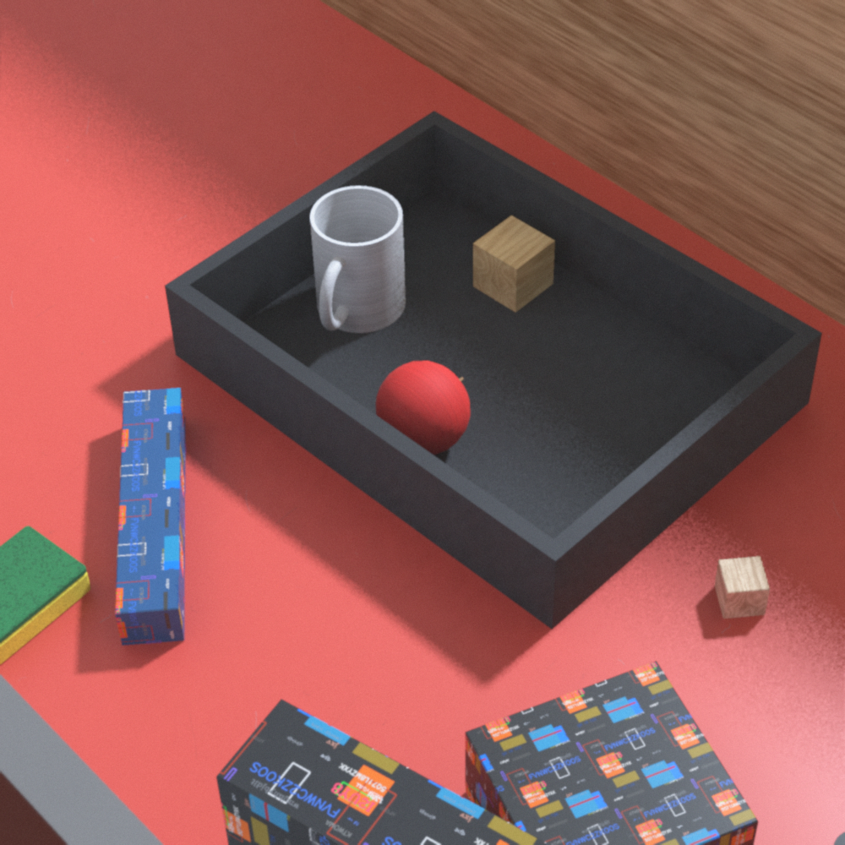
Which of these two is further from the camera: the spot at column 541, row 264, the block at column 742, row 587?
the spot at column 541, row 264

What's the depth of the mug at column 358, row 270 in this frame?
1.5 metres from the camera.

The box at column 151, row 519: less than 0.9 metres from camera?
no

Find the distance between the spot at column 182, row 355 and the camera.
About 1.5 metres.

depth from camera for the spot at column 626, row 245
Roughly 1.5 metres from the viewpoint.

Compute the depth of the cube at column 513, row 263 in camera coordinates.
Looks like 1.5 metres.

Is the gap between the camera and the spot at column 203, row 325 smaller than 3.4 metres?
yes

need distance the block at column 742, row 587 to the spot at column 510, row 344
Somewhere around 0.3 metres.

